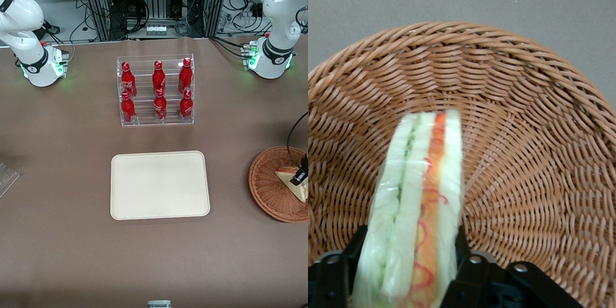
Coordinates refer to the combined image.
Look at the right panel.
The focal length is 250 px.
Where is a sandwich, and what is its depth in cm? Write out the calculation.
Pixel: (419, 212)
Endpoints: (371, 206), (461, 213)
Apparent size = √((461 − 371)² + (213 − 206)²) = 90 px
Physical size ≈ 5.2 cm
Depth = focal length × physical size ÷ apparent size = 250 × 5.2 ÷ 90 = 14.4 cm
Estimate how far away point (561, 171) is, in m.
0.220
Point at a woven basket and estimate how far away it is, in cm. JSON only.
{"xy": [525, 167], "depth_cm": 22.1}
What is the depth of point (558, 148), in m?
0.214
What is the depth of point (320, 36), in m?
0.218
